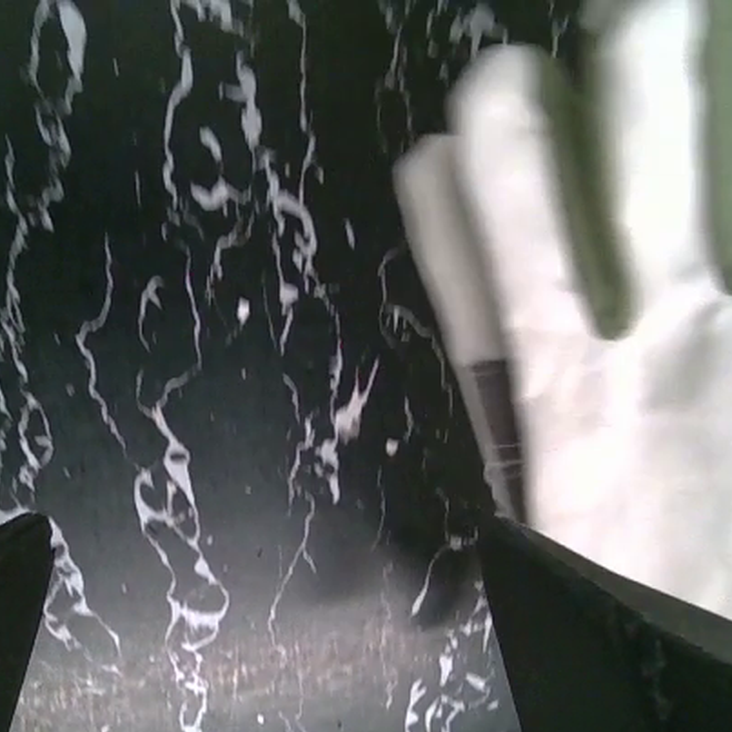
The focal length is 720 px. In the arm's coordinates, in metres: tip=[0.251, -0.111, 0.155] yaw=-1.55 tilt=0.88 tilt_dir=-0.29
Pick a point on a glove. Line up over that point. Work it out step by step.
Glove: pixel (663, 209)
Where the gripper would land: (139, 472)
Error right in the image ≈ 0.117 m
Error up in the image ≈ 0.081 m
Image right, in the arm's axes = (cos(yaw), sin(yaw)) = (cos(-1.55), sin(-1.55)) = (0.021, -1.000)
Image up, in the arm's axes = (-sin(yaw), cos(yaw)) = (1.000, 0.021)
Move = error right × image right + error up × image up = 0.117 × (0.021, -1.000) + 0.081 × (1.000, 0.021) = (0.083, -0.115) m
New position = tip + move = (0.251, -0.111) + (0.083, -0.115) = (0.334, -0.226) m
Length of the move = √(0.083² + (-0.115)²) = 0.142 m
Lined up already (within 0.02 m)? 0.142 ≥ 0.02, so no
